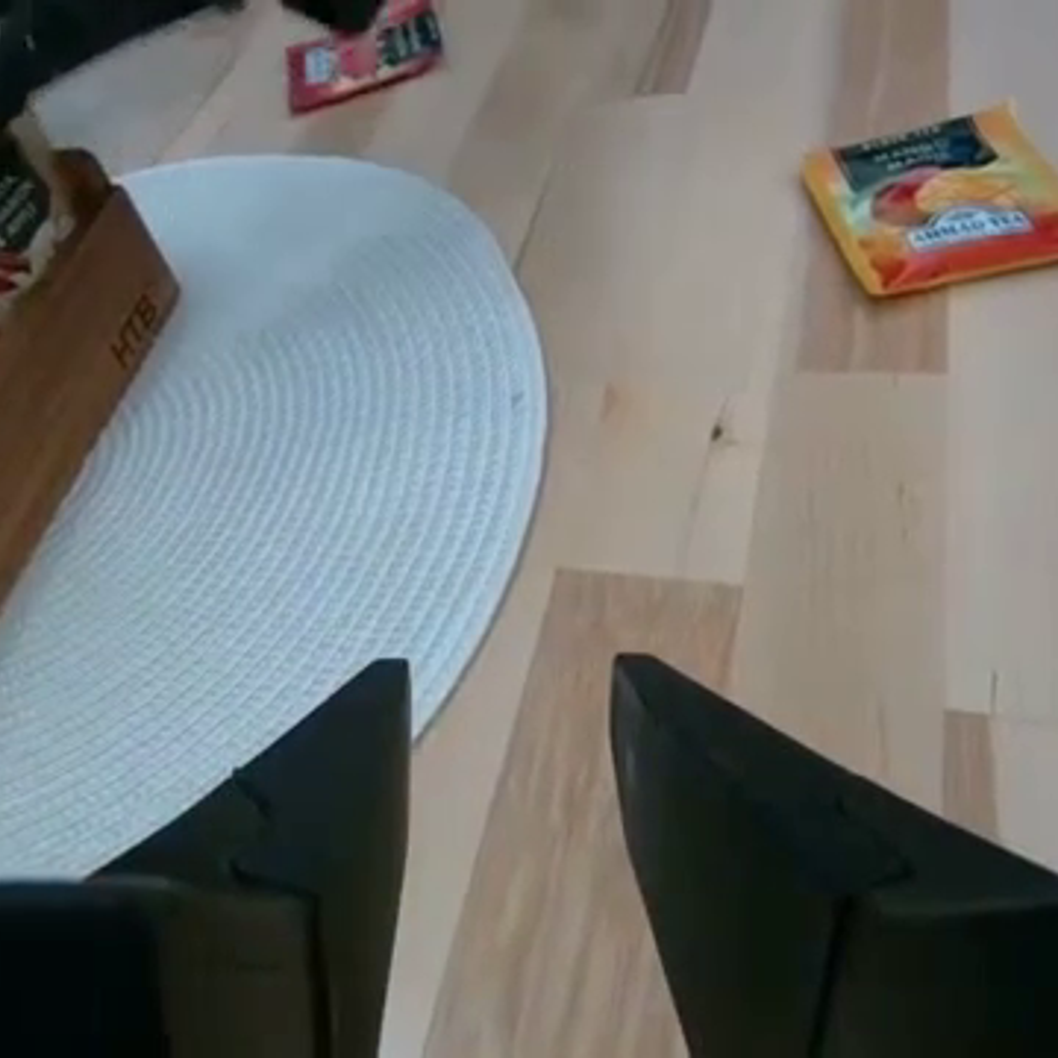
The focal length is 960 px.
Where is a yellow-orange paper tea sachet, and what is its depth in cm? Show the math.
Pixel: (947, 207)
Edge pixels: (832, 233), (1057, 176)
Apparent size = sqrt((1057 - 832)^2 + (233 - 176)^2) = 232 px
Physical size: about 6.8 cm
Distance from the camera = focal length * physical size / apparent size = 960 * 6.8 / 232 = 28.1 cm
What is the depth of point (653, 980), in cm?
19.0
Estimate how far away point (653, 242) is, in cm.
32.6
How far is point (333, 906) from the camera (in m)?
0.065
